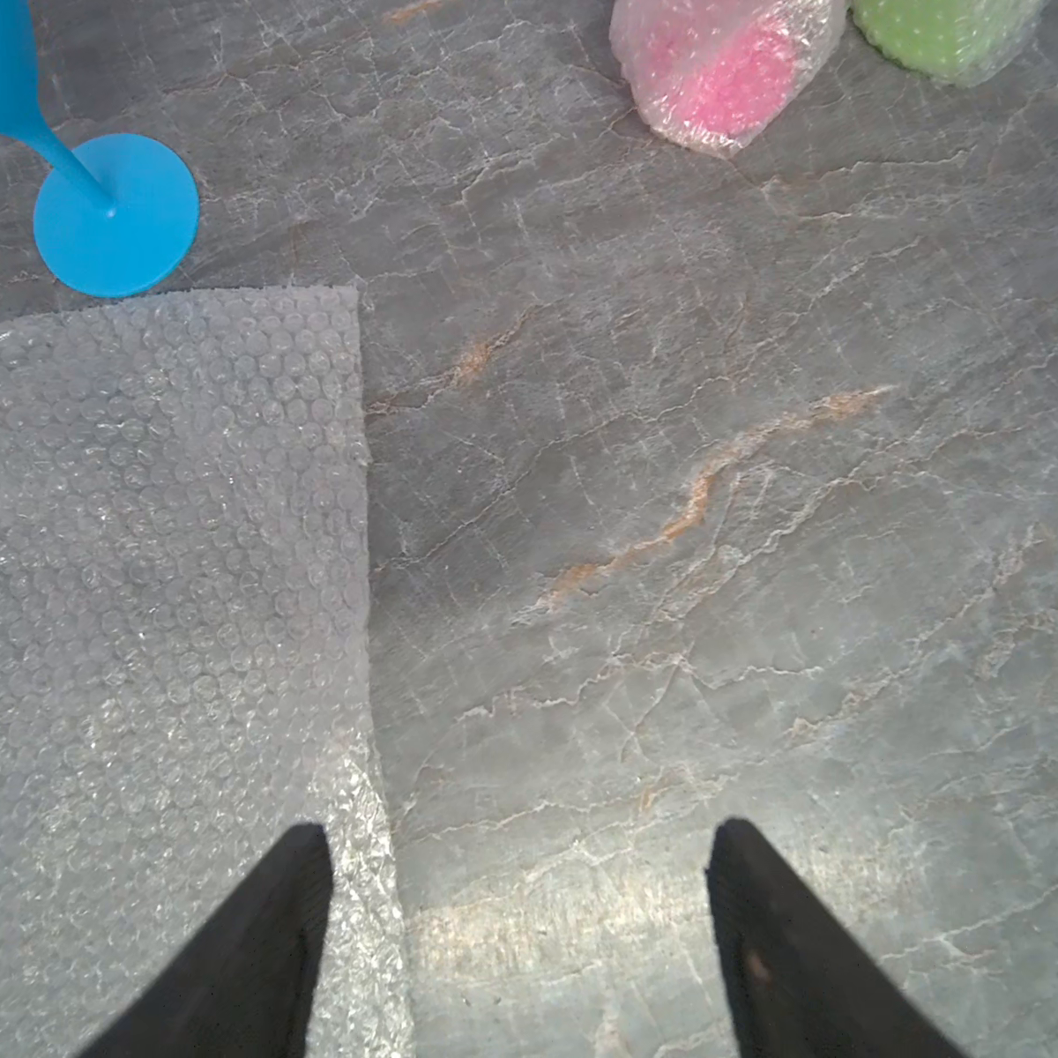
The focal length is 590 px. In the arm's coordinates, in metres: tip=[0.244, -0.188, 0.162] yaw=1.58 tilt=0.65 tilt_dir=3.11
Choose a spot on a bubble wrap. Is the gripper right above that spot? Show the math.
Bubble wrap: at (13, 548)
Where the gripper would land: (493, 724)
Offset right in the image ~ -0.204 m
Offset up in the image ~ 0.069 m
Image right, in the arm's axes = (cos(yaw), sin(yaw)) = (cos(1.58), sin(1.58)) = (-0.009, 1.000)
Image up, in the arm's axes = (-sin(yaw), cos(yaw)) = (-1.000, -0.009)
Move = offset right * image right + offset up * image up = -0.204 * (-0.009, 1.000) + 0.069 * (-1.000, -0.009) = (-0.067, -0.205) m
Goal = tip + move = (0.244, -0.188) + (-0.067, -0.205) = (0.177, -0.393) m
Length of the move = sqrt((-0.067)**2 + (-0.205)**2) = 0.216 m
Lined up (within 0.02 m)? 0.216 >= 0.02, so no
